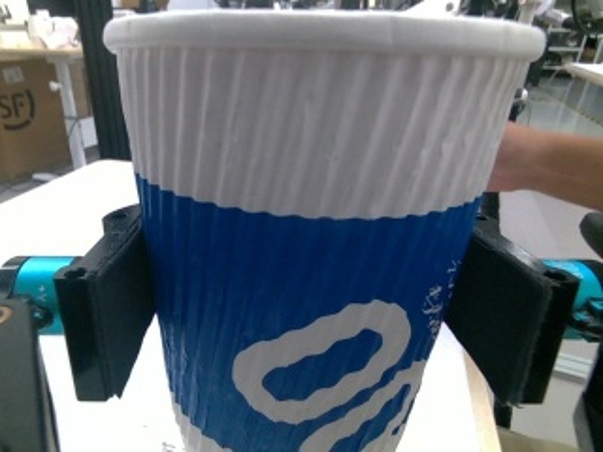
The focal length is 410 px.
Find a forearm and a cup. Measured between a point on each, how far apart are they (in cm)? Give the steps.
Forearm: pixel (583, 170), depth ≈ 31.7 cm
Cup: pixel (309, 236), depth ≈ 6.3 cm
Gap in the image plane ≈ 25.2 cm
Depth gap = 31.7 − 6.3 = 25.4 cm
Straight-line distance = √(gap in the image plane² + depth gap²) = √(25.2² + 25.4²) = 35.8 cm
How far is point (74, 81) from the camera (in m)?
2.114
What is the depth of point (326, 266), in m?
0.065
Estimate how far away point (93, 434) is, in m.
0.232
